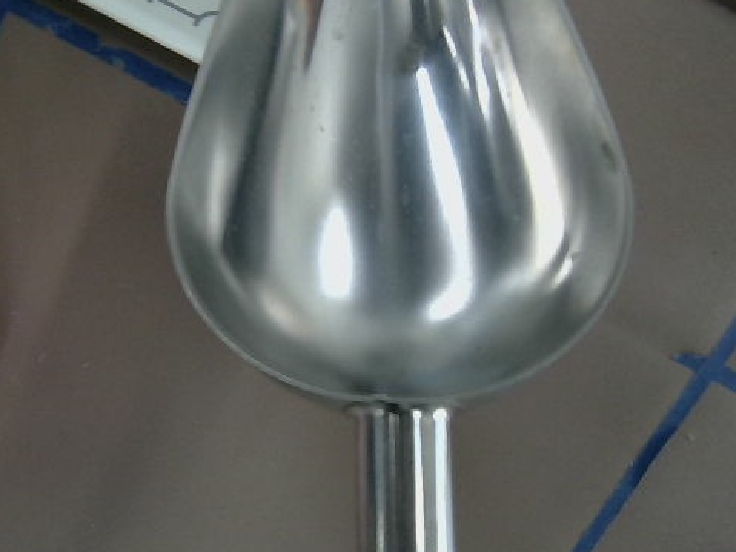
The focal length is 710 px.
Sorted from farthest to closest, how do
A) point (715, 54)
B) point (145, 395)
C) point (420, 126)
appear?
point (145, 395) → point (715, 54) → point (420, 126)

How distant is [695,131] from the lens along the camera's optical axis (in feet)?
1.15

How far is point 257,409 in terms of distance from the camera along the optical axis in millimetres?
377

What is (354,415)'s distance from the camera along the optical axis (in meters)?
0.13

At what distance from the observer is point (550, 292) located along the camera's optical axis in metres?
0.13

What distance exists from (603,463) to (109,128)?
1.016 ft

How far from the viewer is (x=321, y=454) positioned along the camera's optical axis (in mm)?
383

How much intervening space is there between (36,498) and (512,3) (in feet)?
1.20

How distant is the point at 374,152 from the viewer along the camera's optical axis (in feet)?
0.42

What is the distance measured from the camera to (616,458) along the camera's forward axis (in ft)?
1.27

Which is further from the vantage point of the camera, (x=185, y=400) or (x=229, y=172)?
(x=185, y=400)

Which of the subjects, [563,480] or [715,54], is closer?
[715,54]

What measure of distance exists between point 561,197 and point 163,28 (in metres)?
0.25

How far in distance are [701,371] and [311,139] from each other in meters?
0.32

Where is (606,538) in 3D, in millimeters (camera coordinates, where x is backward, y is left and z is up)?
(-398, -133, -147)

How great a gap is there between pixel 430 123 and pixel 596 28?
0.807 feet

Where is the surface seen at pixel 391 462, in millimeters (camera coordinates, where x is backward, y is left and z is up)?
(-118, -4, -31)

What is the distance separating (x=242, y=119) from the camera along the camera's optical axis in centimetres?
14.0

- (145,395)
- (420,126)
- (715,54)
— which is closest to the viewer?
(420,126)

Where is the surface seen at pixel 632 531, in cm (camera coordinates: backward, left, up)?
(-39.7, -14.7, -14.2)

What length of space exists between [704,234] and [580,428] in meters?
0.12

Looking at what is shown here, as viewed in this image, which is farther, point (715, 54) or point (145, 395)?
point (145, 395)

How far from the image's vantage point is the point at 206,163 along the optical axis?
5.62 inches
